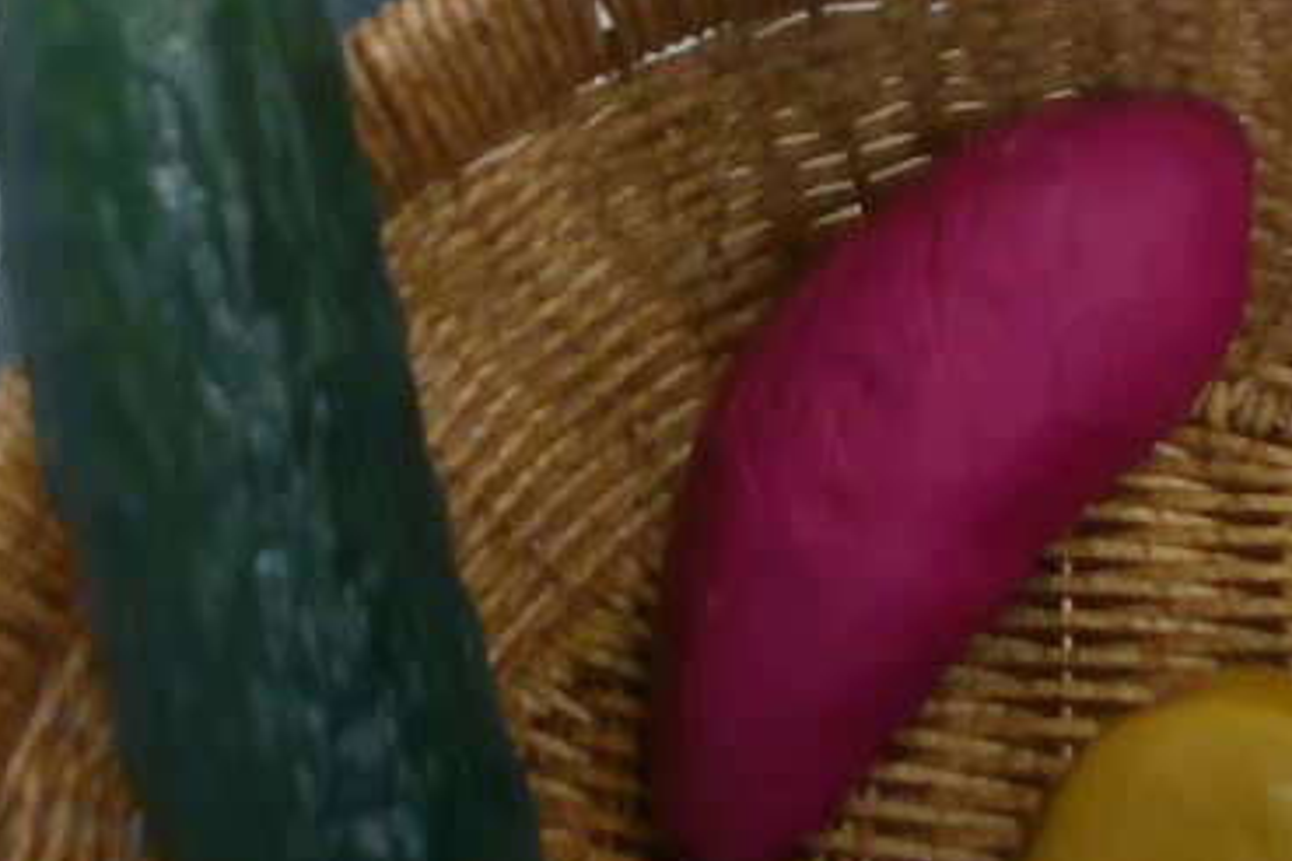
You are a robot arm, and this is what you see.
The distance between the camera and the magenta sweet potato comes out to 9.9 inches.
A grasp on the magenta sweet potato requires a jaw opening of about 1.8 inches.
Measured along its longest side, the magenta sweet potato is about 4.1 inches.
Along the camera's viewing axis, the long dark green cucumber is 8.2 inches out.
